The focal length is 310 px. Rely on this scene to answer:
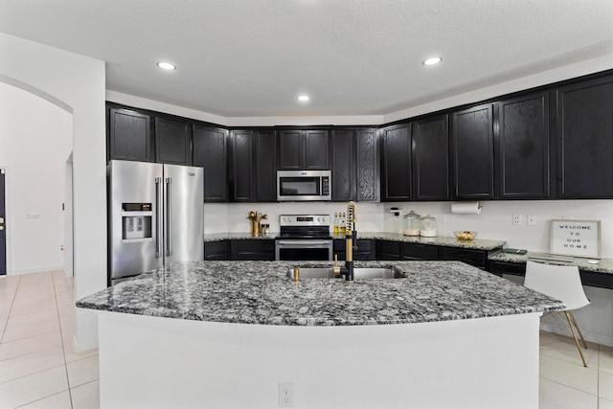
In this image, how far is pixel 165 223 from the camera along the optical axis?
3182 mm

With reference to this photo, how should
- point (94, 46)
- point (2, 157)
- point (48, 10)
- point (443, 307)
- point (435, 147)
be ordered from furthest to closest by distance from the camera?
point (2, 157) > point (435, 147) > point (94, 46) > point (48, 10) > point (443, 307)

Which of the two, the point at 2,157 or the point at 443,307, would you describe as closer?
the point at 443,307

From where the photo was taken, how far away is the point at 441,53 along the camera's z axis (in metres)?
2.64

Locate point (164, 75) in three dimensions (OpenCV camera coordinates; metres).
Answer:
(-1.41, -1.28, 3.04)

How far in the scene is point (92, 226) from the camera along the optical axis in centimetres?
269

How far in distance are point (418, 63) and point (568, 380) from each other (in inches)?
110

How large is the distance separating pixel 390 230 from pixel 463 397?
3.31 metres

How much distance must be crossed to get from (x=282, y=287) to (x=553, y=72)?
330cm

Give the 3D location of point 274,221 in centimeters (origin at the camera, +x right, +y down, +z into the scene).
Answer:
(-49, 27, 473)

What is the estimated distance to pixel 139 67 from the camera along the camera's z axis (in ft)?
9.41

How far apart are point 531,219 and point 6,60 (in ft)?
16.2

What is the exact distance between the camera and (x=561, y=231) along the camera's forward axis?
3037 millimetres

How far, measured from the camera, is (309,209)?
4703mm

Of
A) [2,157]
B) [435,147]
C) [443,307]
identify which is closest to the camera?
[443,307]

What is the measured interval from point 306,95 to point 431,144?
166 centimetres

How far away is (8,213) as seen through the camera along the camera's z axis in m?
5.68

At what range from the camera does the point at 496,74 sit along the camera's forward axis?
121 inches

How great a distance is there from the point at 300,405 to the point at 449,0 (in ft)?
8.07

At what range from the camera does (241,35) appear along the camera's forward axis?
92.0 inches

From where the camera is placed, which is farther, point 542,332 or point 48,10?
point 542,332

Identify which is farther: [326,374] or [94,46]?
[94,46]

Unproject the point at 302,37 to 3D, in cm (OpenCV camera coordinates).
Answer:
(-3, -129, 238)
